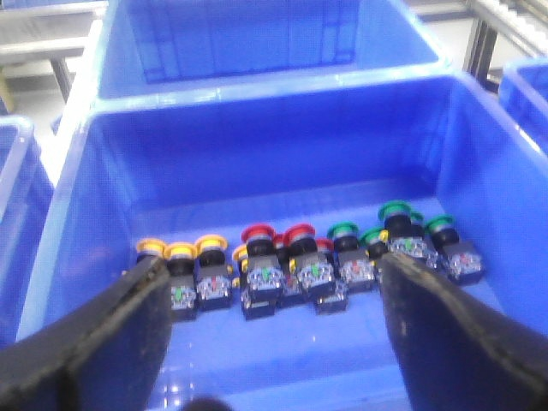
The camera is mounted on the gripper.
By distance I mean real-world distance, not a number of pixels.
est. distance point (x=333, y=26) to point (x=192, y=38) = 249 mm
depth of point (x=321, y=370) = 409 mm
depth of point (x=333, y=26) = 748 mm
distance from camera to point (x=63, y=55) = 1000 mm
